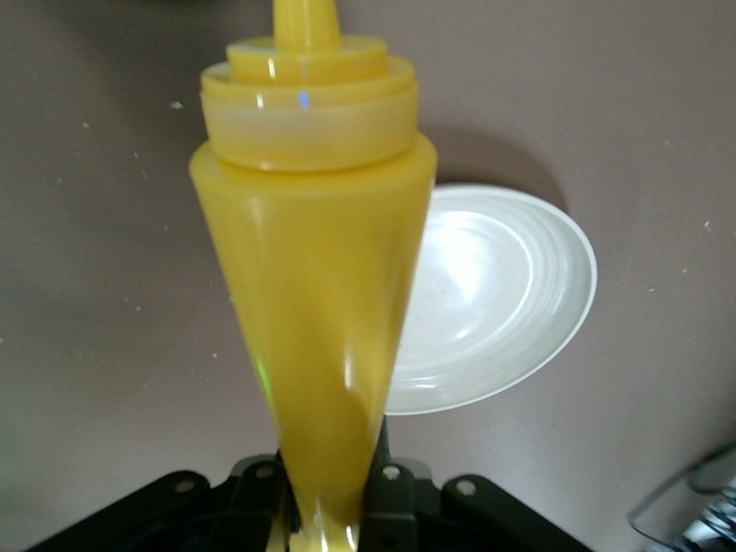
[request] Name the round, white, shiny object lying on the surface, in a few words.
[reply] A white plate
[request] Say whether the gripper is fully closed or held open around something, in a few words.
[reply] Held open around something
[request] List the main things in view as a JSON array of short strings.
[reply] ["yellow squeeze bottle", "white plate", "black gripper", "dark cable"]
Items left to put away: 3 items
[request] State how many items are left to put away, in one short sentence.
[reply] There are 3 items left to put away.
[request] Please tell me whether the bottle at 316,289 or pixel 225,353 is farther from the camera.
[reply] Pixel 225,353.
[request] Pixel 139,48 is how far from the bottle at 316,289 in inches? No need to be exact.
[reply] 6 inches.
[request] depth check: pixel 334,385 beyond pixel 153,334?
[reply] No.
